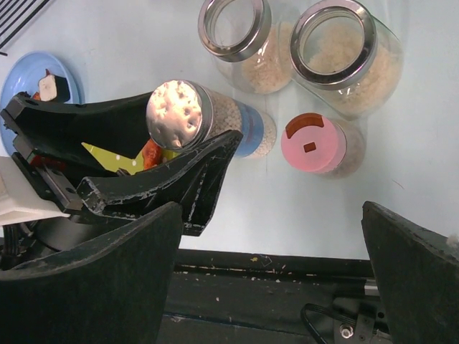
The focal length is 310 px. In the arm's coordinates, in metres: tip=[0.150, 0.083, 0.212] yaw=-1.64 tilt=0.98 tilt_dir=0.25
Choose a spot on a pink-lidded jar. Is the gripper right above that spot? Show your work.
Pink-lidded jar: pixel (322, 141)
Where the gripper would land: (350, 193)
Error right in the image ≈ -0.001 m
Error up in the image ≈ 0.043 m
Image right, in the arm's axes = (cos(yaw), sin(yaw)) = (cos(-1.64), sin(-1.64)) = (-0.069, -0.998)
Image up, in the arm's axes = (-sin(yaw), cos(yaw)) = (0.998, -0.069)
Move = error right * image right + error up * image up = -0.001 * (-0.069, -0.998) + 0.043 * (0.998, -0.069) = (0.043, -0.002) m
Target = tip + move = (0.150, 0.083) + (0.043, -0.002) = (0.193, 0.081) m
Length of the move = sqrt(0.043^2 + (-0.002)^2) = 0.043 m
Lined up (within 0.02 m)? 0.043 >= 0.02, so no
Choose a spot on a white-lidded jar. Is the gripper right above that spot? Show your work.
White-lidded jar: pixel (191, 112)
Where the gripper would land: (350, 193)
Error right in the image ≈ -0.091 m
Error up in the image ≈ 0.064 m
Image right, in the arm's axes = (cos(yaw), sin(yaw)) = (cos(-1.64), sin(-1.64)) = (-0.069, -0.998)
Image up, in the arm's axes = (-sin(yaw), cos(yaw)) = (0.998, -0.069)
Move = error right * image right + error up * image up = -0.091 * (-0.069, -0.998) + 0.064 * (0.998, -0.069) = (0.070, 0.086) m
Target = tip + move = (0.150, 0.083) + (0.070, 0.086) = (0.220, 0.169) m
Length of the move = sqrt(0.070^2 + 0.086^2) = 0.111 m
Lined up (within 0.02 m)? 0.111 >= 0.02, so no
